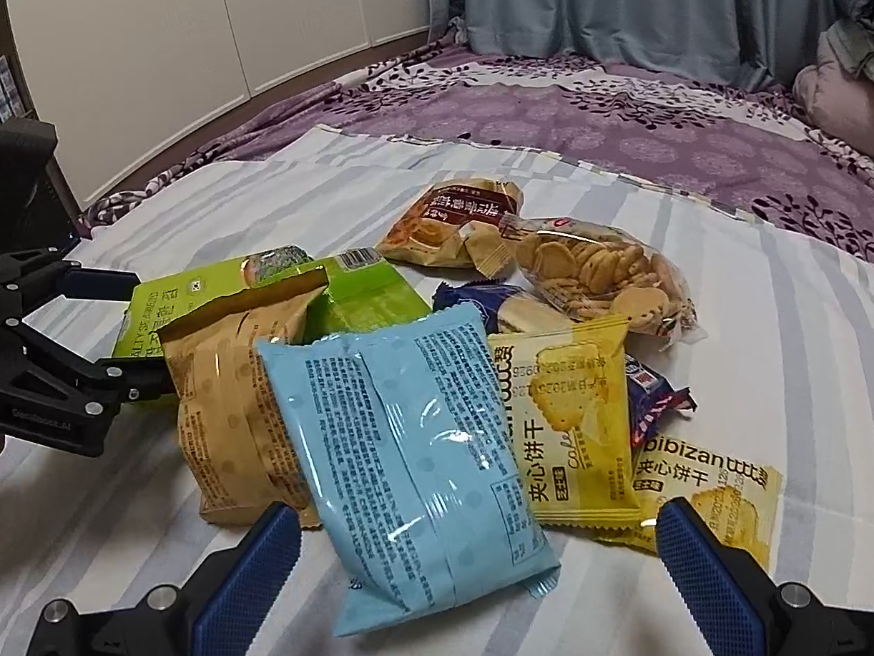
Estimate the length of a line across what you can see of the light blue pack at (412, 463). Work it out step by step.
True span ≈ 6.2 cm
Edge pixels: (310, 492), (511, 437)
Apparent span = √((511 − 310)² + (492 − 437)²) = 208 px
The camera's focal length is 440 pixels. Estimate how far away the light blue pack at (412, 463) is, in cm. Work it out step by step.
Distance = focal length × true span ÷ apparent span = 440 × 6.2 ÷ 208 = 13.1 cm
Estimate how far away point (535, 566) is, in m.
0.130
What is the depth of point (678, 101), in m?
0.762
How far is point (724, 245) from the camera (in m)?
0.295
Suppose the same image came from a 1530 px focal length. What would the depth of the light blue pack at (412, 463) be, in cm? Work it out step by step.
Distance = focal length × true span ÷ apparent span = 1530 × 6.2 ÷ 208 = 45.6 cm
